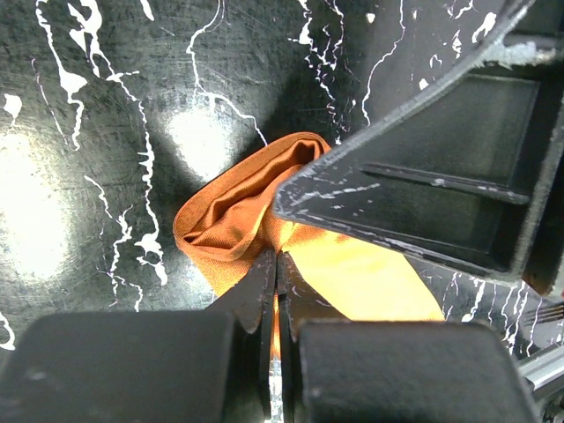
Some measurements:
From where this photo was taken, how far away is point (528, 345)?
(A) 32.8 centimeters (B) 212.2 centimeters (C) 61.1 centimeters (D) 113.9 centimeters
A
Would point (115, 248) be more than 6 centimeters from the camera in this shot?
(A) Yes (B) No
A
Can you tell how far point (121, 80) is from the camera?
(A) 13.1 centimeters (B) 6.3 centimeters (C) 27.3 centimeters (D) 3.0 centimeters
A
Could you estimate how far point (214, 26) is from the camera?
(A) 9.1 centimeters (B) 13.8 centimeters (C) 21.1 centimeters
B
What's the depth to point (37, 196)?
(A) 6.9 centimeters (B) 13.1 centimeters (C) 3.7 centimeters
B
